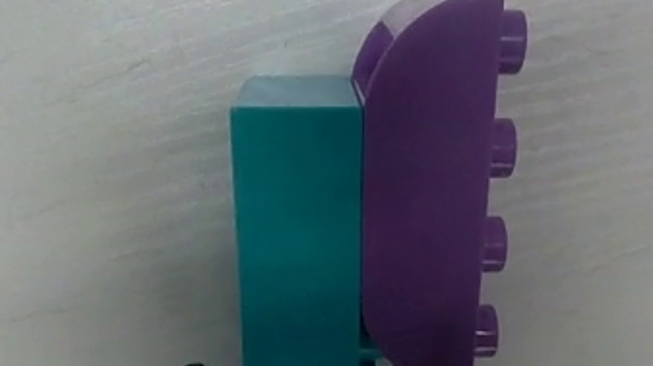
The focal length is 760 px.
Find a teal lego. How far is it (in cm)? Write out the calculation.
Pixel: (307, 359)
Opposite edges: (238, 278), (358, 272)
Apparent size = sqrt((358 - 238)**2 + (278 - 272)**2) = 120 px
True size ~ 1.9 cm
Distance from the camera = focal length * true size / apparent size = 760 * 1.9 / 120 = 12.0 cm
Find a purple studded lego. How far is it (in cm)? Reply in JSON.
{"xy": [429, 64], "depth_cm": 10.6}
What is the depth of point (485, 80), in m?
0.107
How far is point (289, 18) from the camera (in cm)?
13.3
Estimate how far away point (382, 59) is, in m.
0.106
